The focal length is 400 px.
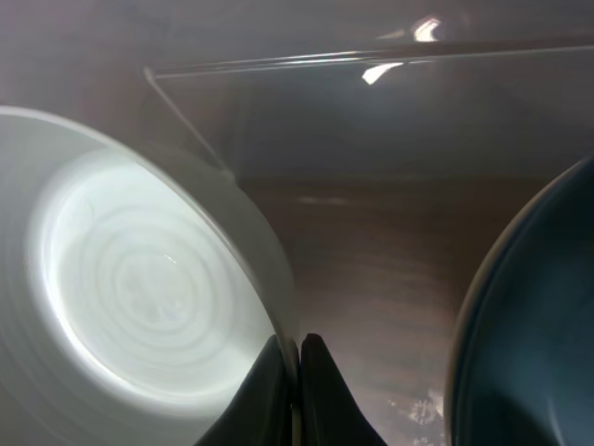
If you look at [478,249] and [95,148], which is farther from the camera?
[478,249]

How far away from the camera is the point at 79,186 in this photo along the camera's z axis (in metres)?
0.13

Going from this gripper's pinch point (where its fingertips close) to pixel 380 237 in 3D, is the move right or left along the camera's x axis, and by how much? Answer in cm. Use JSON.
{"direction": "right", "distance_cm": 4.0}

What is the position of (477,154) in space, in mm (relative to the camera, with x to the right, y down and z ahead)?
(83, -32, 186)

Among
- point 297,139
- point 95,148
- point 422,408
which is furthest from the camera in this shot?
point 297,139

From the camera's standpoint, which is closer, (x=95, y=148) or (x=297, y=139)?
(x=95, y=148)

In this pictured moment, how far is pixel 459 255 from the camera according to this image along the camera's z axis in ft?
0.58

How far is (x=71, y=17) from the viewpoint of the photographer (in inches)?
10.34

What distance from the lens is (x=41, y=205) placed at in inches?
5.06

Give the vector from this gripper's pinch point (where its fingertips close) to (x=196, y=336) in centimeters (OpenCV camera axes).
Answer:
(-3.1, 0.3, 3.6)

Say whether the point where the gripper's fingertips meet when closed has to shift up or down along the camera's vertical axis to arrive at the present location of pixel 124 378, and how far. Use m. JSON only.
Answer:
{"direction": "down", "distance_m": 0.019}

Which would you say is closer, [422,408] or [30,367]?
[30,367]

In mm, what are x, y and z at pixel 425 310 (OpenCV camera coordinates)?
(56, 38, 176)

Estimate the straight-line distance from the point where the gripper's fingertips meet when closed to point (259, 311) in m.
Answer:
0.04

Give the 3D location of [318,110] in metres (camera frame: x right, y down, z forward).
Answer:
(0.011, -0.058, 0.209)

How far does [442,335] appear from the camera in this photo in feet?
0.56

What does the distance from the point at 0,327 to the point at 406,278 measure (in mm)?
156

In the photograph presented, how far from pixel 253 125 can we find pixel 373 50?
2.90 inches

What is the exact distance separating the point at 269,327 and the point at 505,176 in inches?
5.04

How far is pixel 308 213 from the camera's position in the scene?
19.7cm

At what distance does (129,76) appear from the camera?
24.3cm

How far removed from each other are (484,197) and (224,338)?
5.09 inches

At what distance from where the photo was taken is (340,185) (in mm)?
198

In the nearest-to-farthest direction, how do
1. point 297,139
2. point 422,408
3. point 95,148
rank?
point 95,148 < point 422,408 < point 297,139

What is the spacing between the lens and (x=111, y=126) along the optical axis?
24.0 centimetres

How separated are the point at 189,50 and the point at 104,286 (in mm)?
160

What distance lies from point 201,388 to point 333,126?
0.14 meters
